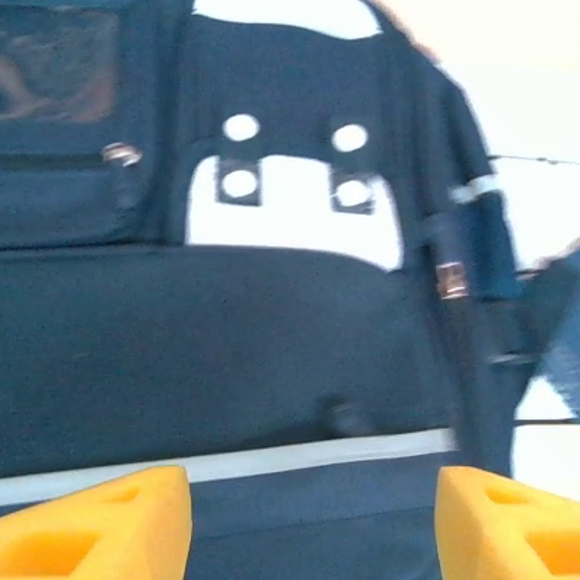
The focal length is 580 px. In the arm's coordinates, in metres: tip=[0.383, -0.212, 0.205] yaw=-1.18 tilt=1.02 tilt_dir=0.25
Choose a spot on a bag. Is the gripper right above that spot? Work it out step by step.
Bag: pixel (169, 203)
Going straight down, the gripper lands at: (233, 565)
Gap right in the picture ≈ -0.040 m
Gap up in the picture ≈ 0.161 m
Picture right, in the arm's axes = (cos(yaw), sin(yaw)) = (cos(-1.18), sin(-1.18)) = (0.381, -0.925)
Picture up, in the arm's axes = (-sin(yaw), cos(yaw)) = (0.925, 0.381)
Move = gap right * picture right + gap up * picture up = -0.040 * (0.381, -0.925) + 0.161 * (0.925, 0.381) = (0.134, 0.098) m
Target = tip + move = (0.383, -0.212) + (0.134, 0.098) = (0.517, -0.114) m
Distance to move = sqrt(0.134^2 + 0.098^2) = 0.166 m
Lined up (within 0.02 m)? 0.166 >= 0.02, so no
